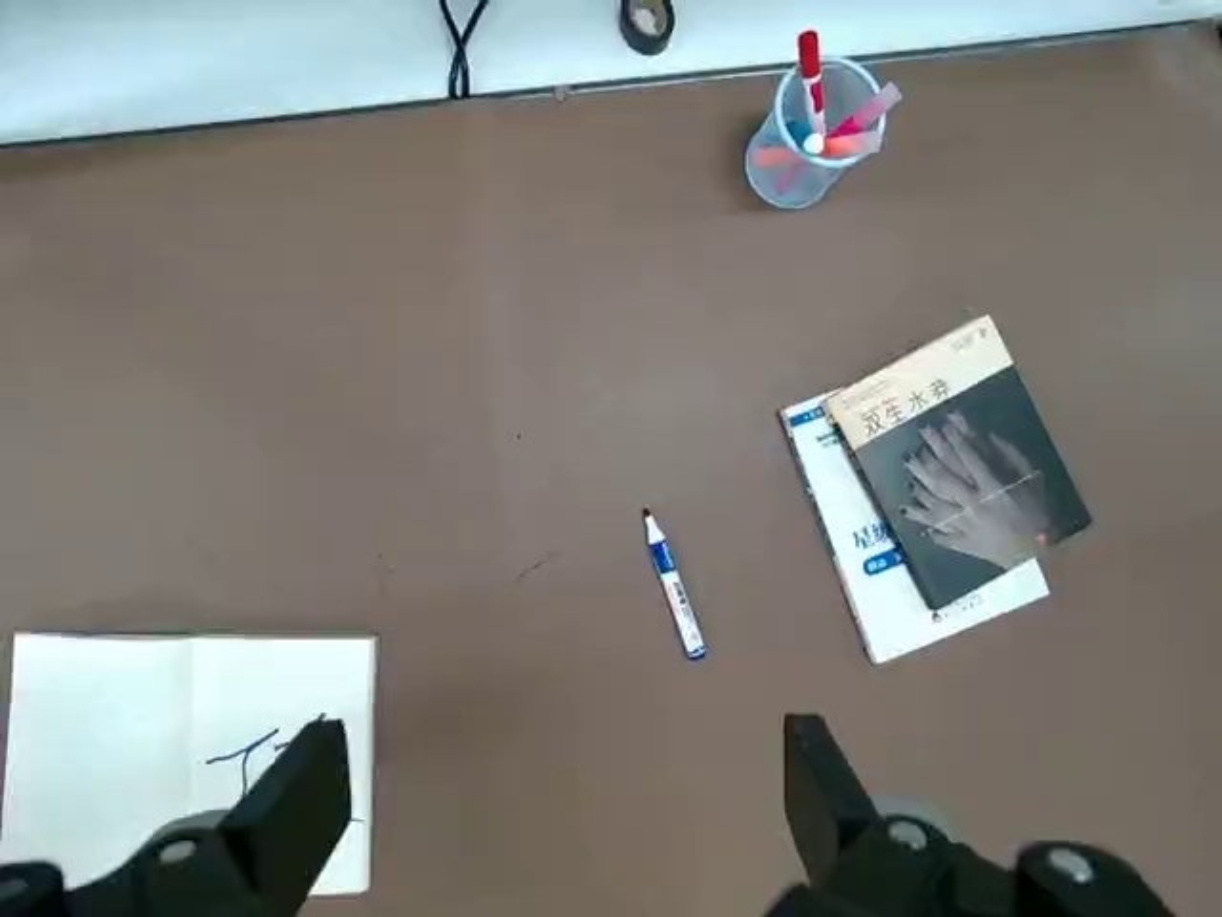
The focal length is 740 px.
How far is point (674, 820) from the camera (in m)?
0.639
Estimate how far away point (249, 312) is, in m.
0.637
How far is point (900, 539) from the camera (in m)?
0.644
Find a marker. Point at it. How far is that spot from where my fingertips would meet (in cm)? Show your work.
Where the fingertips would meet: pixel (572, 721), depth ≈ 15.6 cm
Marker: pixel (663, 562), depth ≈ 64.1 cm
Forward = object depth - fingertip depth = 64.1 - 15.6 = 48.5 cm
Right of the fingertips ≈ 5.2 cm
Down from the fingertips ≈ 3.2 cm
Distance = sqrt(forward^2 + right^2 + down^2) = sqrt(48.5^2 + 5.2^2 + 3.2^2) = 48.9 cm
